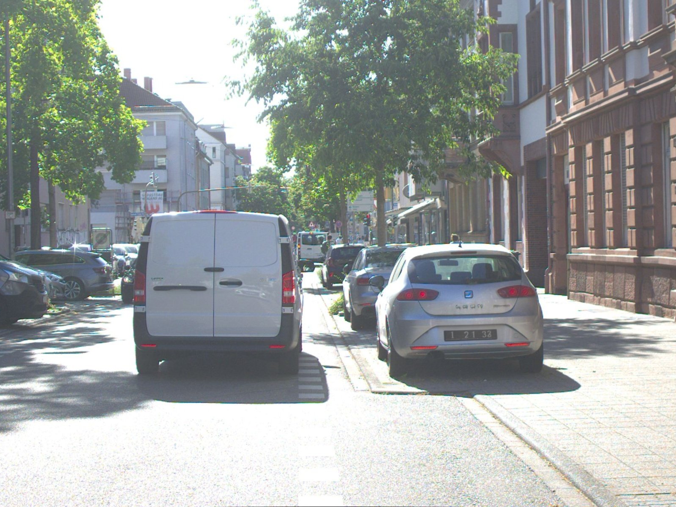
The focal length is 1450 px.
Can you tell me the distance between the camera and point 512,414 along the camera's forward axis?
12.6 metres

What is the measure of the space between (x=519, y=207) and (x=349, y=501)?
120 feet

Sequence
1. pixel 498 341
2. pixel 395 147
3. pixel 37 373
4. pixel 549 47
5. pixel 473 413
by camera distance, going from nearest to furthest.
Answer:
pixel 473 413, pixel 498 341, pixel 37 373, pixel 395 147, pixel 549 47

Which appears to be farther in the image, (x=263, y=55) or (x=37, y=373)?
(x=263, y=55)

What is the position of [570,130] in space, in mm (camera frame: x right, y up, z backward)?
(5710, 3000, -35658)

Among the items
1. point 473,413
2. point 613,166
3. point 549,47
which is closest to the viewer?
point 473,413

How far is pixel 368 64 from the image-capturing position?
31132 millimetres

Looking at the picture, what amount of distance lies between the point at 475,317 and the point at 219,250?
2.85 meters

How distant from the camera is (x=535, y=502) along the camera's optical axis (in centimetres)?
844

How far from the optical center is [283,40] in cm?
3002

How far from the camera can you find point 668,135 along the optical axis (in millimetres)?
26124

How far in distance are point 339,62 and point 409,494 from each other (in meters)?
21.4

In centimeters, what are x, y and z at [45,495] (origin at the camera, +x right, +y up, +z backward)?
(-174, -143, -859)

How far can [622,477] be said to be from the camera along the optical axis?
9179 millimetres

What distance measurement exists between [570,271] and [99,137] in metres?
16.7

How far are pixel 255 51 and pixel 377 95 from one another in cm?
381

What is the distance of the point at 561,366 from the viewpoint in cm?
1695

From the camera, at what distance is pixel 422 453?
10361mm

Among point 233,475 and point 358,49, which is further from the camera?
point 358,49

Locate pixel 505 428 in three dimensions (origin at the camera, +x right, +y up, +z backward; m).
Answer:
(1.38, -1.42, -11.87)

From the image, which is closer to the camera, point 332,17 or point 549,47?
point 332,17

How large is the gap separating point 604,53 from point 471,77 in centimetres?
401

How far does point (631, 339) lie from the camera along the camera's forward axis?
68.7ft
